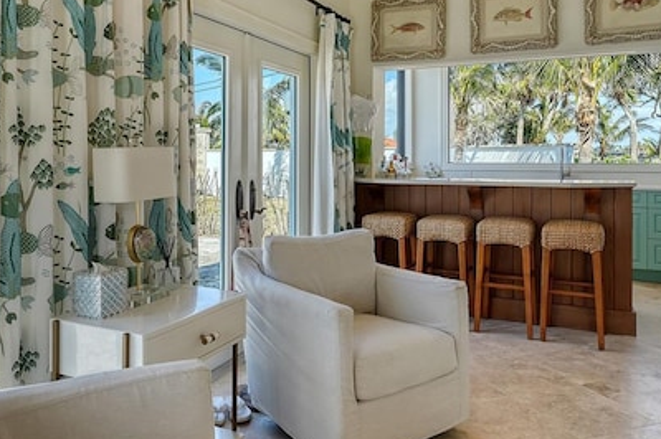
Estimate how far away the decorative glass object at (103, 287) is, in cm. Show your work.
Edges: (71, 291), (129, 290)
Real size ≈ 19.2 cm
Size in pixels = √((129 − 71)² + (291 − 290)²) = 58 px
Focal length ≈ 550 px
Depth = focal length × real size / size in pixels = 550 × 19.2 / 58 = 182.1 cm
